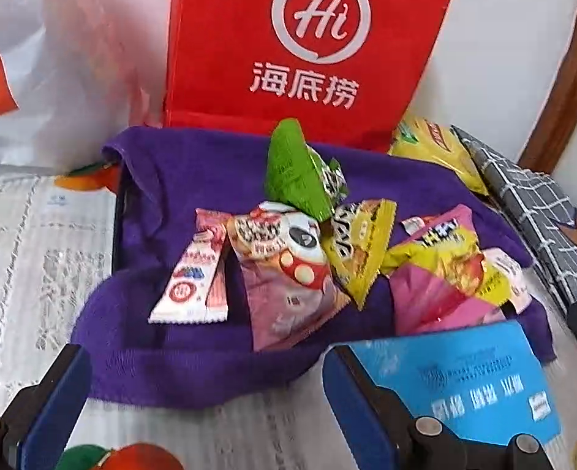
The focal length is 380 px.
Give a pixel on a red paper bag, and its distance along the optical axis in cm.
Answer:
(306, 3), 25.4 cm

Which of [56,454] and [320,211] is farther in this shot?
[320,211]

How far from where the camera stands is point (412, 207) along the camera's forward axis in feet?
1.212

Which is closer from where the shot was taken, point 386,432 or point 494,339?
point 386,432

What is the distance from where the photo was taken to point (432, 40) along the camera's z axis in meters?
0.295

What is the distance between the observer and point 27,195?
0.238 m

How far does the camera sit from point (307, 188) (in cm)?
21.8

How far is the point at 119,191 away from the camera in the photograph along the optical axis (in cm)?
22.4

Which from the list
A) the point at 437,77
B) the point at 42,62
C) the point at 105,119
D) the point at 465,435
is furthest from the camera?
the point at 437,77

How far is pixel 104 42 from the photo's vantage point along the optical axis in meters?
0.236

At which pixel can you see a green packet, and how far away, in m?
[290,168], 0.226 m

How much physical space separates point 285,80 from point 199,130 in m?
0.084

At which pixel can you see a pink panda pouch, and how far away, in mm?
(288, 279), 201 mm

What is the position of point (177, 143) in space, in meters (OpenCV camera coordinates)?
(-0.088, -0.075, 0.290)

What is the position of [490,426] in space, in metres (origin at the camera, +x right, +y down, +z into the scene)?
(0.106, 0.090, 0.150)

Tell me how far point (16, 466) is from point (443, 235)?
257 millimetres

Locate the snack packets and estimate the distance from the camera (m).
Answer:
[336,248], 0.252 m

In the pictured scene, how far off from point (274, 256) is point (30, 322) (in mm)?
144

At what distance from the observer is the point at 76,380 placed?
8.7cm

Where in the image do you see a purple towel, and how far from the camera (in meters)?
(188, 359), 0.156 meters

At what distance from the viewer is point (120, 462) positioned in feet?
0.462

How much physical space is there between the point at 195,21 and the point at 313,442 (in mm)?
283

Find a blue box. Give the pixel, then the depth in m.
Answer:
[465, 377], 0.166 m
